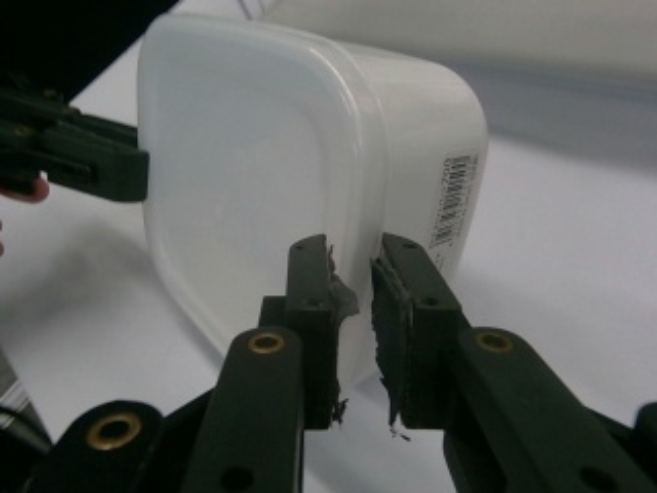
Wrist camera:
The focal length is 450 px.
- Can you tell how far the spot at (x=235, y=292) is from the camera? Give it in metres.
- Somewhere near 0.177 meters.
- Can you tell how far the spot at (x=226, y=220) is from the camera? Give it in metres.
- Somewhere near 0.169 meters.
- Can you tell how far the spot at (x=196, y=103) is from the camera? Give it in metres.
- Somewhere near 0.164 meters.
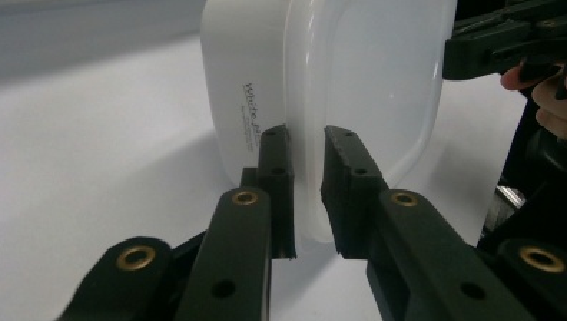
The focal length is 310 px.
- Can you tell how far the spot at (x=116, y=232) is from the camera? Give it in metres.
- Somewhere near 0.143 meters.
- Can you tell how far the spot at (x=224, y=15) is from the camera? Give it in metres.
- Somewhere near 0.132 meters.
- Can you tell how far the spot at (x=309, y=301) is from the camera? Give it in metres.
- Somewhere near 0.166 meters.
